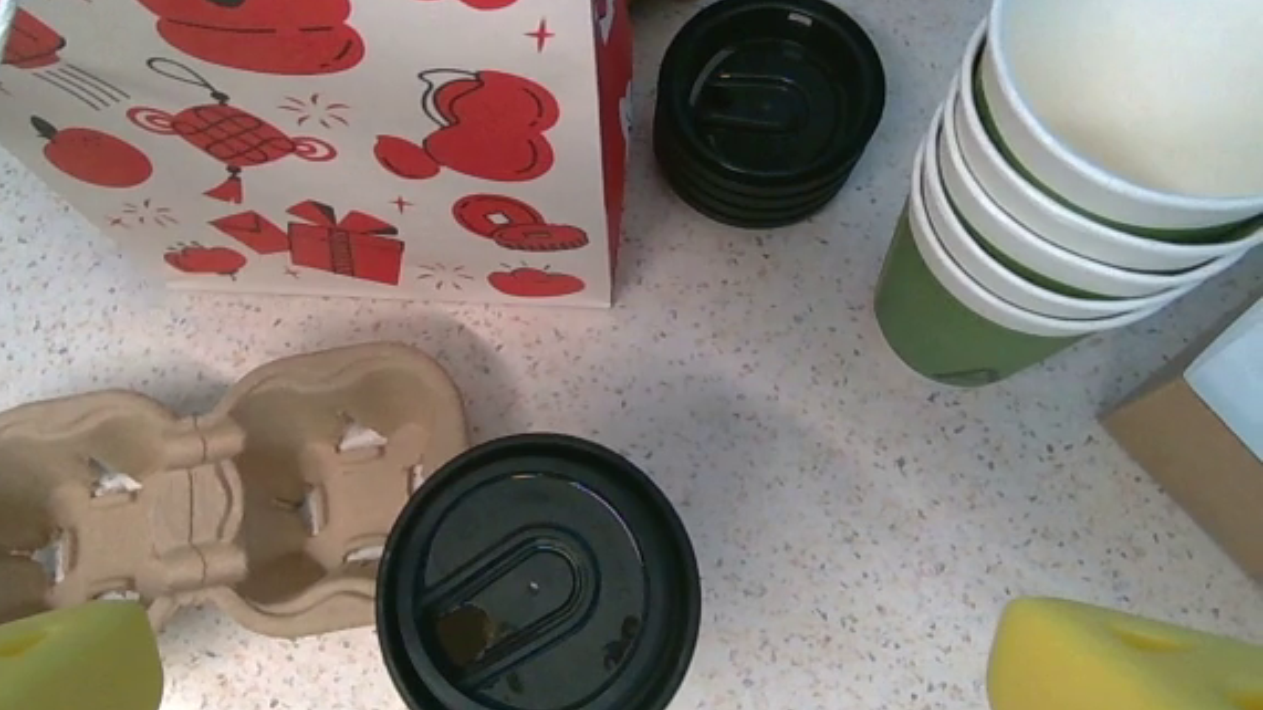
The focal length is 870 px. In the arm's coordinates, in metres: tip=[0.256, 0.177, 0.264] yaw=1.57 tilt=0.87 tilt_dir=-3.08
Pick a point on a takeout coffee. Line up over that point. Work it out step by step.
Takeout coffee: at (538, 600)
Going straight down, the gripper lands at: (611, 671)
Error right in the image ≈ -0.018 m
Error up in the image ≈ 0.017 m
Image right, in the arm's axes = (cos(yaw), sin(yaw)) = (cos(1.57), sin(1.57)) = (0.001, 1.000)
Image up, in the arm's axes = (-sin(yaw), cos(yaw)) = (-1.000, 0.001)
Move = error right × image right + error up × image up = -0.018 × (0.001, 1.000) + 0.017 × (-1.000, 0.001) = (-0.017, -0.018) m
Target = tip + move = (0.256, 0.177) + (-0.017, -0.018) = (0.239, 0.159) m
Length of the move = √((-0.017)² + (-0.018)²) = 0.025 m
Lined up already (within 0.02 m)? 0.025 ≥ 0.02, so no
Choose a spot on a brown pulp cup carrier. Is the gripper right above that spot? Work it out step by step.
Brown pulp cup carrier: at (180, 489)
Going straight down, the gripper lands at: (611, 671)
Error right in the image ≈ -0.162 m
Error up in the image ≈ 0.067 m
Image right, in the arm's axes = (cos(yaw), sin(yaw)) = (cos(1.57), sin(1.57)) = (0.001, 1.000)
Image up, in the arm's axes = (-sin(yaw), cos(yaw)) = (-1.000, 0.001)
Move = error right × image right + error up × image up = -0.162 × (0.001, 1.000) + 0.067 × (-1.000, 0.001) = (-0.067, -0.162) m
Target = tip + move = (0.256, 0.177) + (-0.067, -0.162) = (0.189, 0.015) m
Length of the move = √((-0.067)² + (-0.162)²) = 0.175 m
Lined up (within 0.02 m)? 0.175 ≥ 0.02, so no
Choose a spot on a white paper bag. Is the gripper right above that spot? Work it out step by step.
White paper bag: at (290, 25)
Going straight down, the gripper lands at: (611, 671)
Error right in the image ≈ -0.075 m
Error up in the image ≈ 0.153 m
Image right, in the arm's axes = (cos(yaw), sin(yaw)) = (cos(1.57), sin(1.57)) = (0.001, 1.000)
Image up, in the arm's axes = (-sin(yaw), cos(yaw)) = (-1.000, 0.001)
Move = error right × image right + error up × image up = -0.075 × (0.001, 1.000) + 0.153 × (-1.000, 0.001) = (-0.153, -0.075) m
Target = tip + move = (0.256, 0.177) + (-0.153, -0.075) = (0.103, 0.102) m
Length of the move = √((-0.153)² + (-0.075)²) = 0.170 m
Lined up (within 0.02 m)? 0.170 ≥ 0.02, so no
